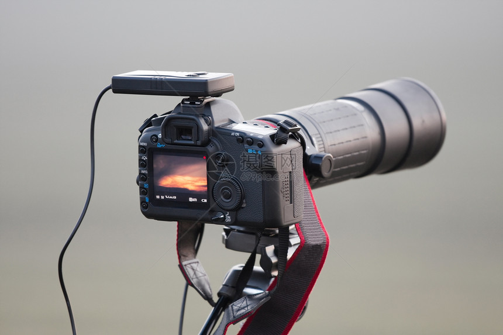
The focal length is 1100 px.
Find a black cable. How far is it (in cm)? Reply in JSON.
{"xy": [82, 213], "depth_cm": 102.1}
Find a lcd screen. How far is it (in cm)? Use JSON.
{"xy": [179, 179], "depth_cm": 100.3}
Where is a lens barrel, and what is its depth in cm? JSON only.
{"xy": [369, 131], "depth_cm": 122.9}
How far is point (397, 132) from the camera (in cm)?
127.4
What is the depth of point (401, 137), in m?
1.283
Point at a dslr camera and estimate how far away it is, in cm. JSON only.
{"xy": [271, 148], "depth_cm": 97.0}
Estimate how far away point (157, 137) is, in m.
1.004
